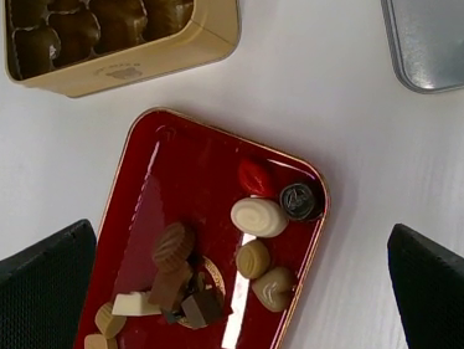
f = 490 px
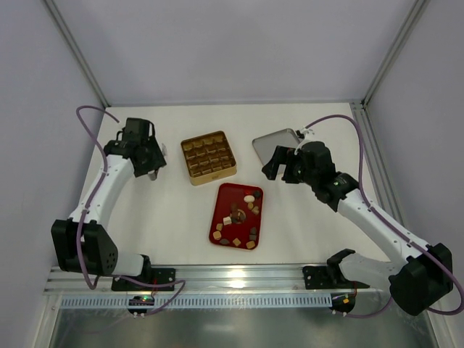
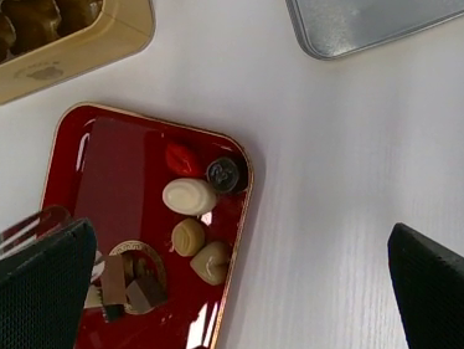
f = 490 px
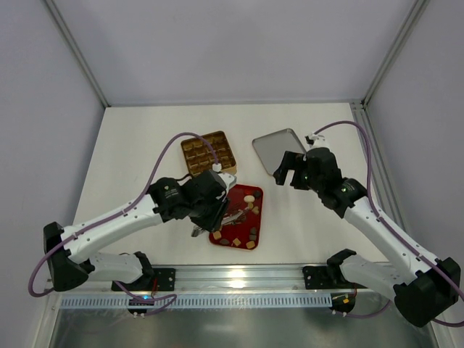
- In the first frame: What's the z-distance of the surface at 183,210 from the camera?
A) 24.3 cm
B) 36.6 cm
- B)
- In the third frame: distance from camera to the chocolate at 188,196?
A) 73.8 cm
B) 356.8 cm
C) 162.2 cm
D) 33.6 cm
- D)
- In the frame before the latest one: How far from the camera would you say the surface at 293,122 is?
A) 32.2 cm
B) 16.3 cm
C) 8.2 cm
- A)
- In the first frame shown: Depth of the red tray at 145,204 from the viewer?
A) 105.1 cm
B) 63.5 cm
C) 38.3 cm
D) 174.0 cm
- C)
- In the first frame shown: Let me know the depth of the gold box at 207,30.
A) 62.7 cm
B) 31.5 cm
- B)
